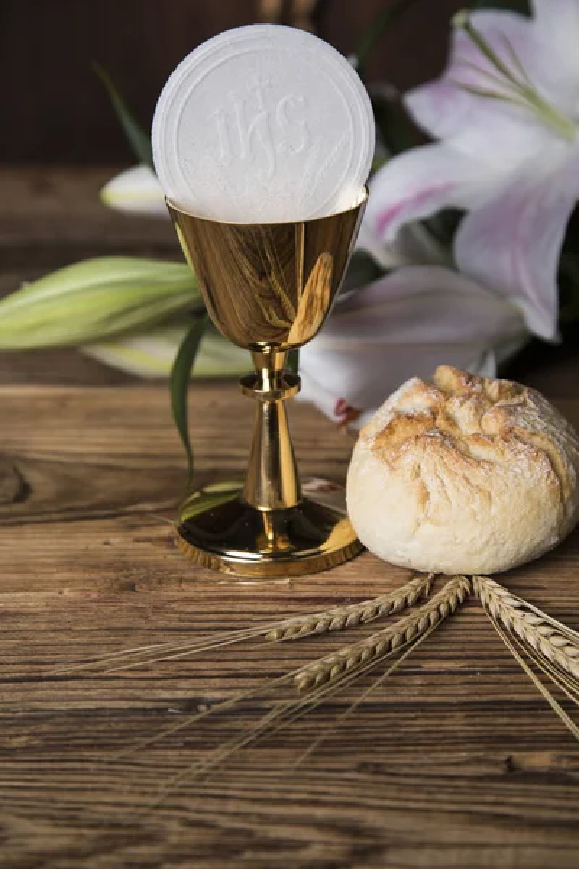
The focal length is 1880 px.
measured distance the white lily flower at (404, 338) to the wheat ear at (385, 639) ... 16.8 centimetres.
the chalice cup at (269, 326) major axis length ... 12.0 centimetres.
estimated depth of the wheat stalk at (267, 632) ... 61.0 centimetres.
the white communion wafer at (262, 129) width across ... 7.0 centimetres.
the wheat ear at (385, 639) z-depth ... 59.6 centimetres.
